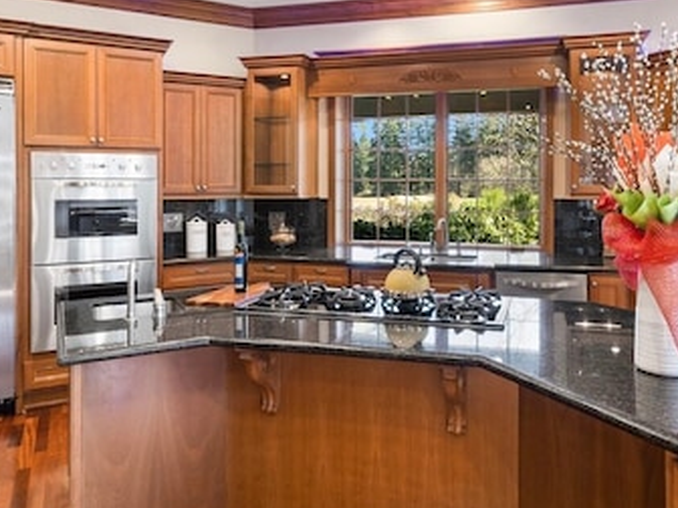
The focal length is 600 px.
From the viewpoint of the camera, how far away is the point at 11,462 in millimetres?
3438

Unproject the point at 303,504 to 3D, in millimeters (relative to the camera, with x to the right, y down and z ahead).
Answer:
(-116, 930, 2414)

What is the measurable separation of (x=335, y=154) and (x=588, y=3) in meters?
2.29

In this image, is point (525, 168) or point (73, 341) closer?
point (73, 341)

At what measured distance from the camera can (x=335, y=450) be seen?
7.65 feet

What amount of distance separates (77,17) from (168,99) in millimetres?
846

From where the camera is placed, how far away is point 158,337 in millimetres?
2169

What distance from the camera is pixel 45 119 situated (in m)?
4.08

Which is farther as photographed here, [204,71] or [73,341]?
[204,71]

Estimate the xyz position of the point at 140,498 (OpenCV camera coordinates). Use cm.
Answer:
(-70, 87, 240)

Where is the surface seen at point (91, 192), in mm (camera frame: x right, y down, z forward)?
(-1621, -431, 4205)

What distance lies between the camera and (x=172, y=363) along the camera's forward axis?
2.39m

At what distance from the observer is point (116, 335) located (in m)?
2.23

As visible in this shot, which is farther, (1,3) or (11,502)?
(1,3)

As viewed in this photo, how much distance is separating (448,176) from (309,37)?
163cm

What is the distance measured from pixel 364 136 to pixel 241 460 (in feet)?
10.3

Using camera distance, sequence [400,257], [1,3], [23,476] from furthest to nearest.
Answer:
[1,3], [23,476], [400,257]

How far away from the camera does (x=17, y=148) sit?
3991 mm

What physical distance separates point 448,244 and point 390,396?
271 centimetres

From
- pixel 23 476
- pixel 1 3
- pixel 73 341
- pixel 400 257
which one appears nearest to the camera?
pixel 73 341

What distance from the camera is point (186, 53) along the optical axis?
15.9 ft

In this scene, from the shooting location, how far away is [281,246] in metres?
5.07

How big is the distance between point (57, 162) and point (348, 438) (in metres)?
2.88
